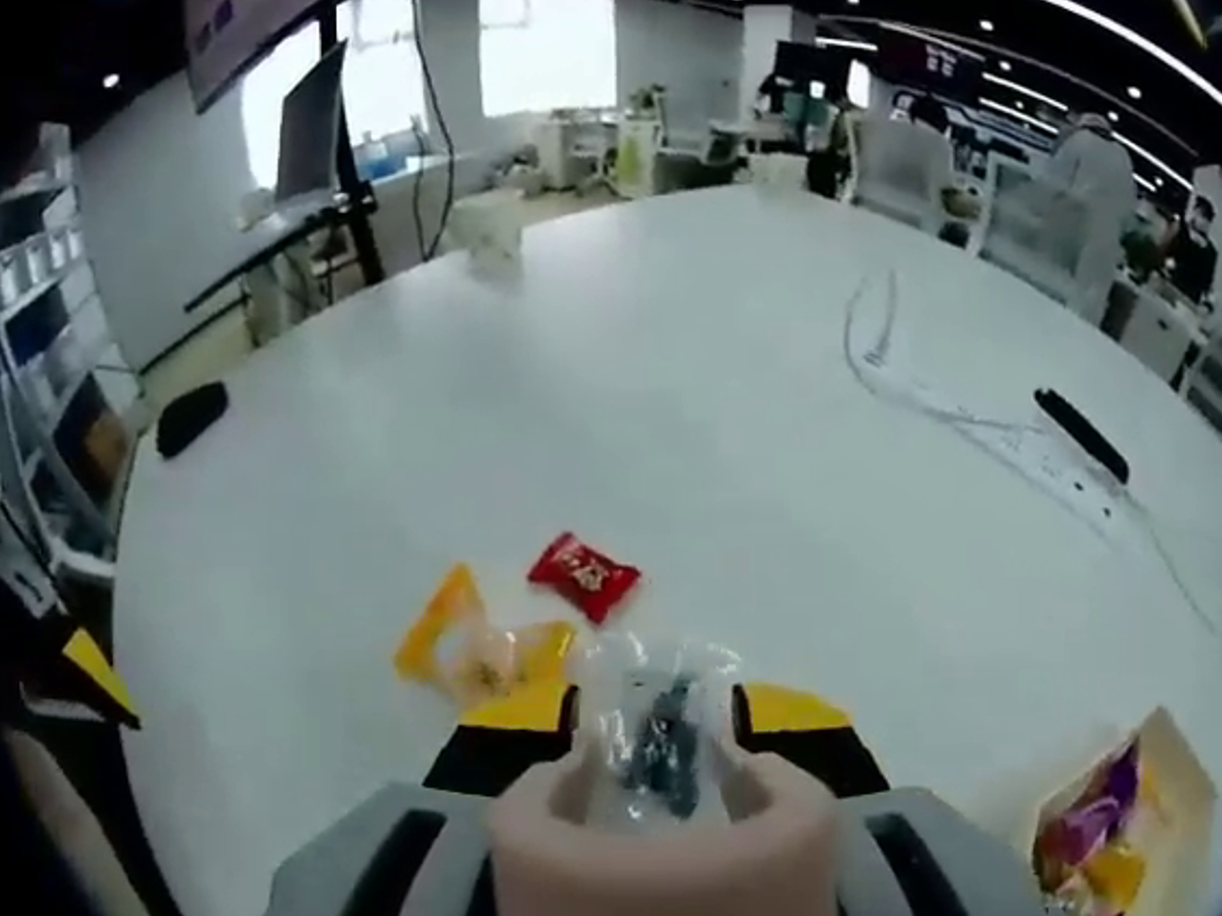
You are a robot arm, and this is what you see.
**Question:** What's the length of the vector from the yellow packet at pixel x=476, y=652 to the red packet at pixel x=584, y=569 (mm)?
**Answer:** 56mm.

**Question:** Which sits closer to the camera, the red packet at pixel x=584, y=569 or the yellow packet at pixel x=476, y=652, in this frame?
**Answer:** The yellow packet.

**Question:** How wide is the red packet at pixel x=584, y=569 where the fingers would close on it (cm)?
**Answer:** 2.4cm.

